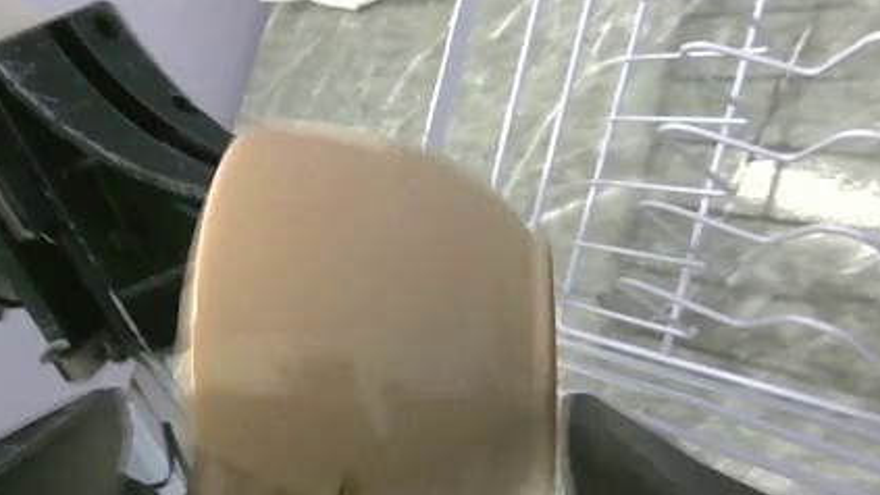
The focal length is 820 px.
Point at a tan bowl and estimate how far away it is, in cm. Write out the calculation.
Pixel: (369, 352)
Edges: (184, 383), (554, 370)
Apparent span = √((554 - 184)² + (383 - 370)²) = 370 px
Real span ≈ 6.7 cm
Distance from the camera = focal length × real span / apparent span = 820 × 6.7 / 370 = 14.8 cm
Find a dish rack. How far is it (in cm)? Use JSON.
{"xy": [781, 223], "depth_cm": 34.0}
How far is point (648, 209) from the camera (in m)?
0.39
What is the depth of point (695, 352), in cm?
36.3
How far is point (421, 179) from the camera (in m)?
0.16
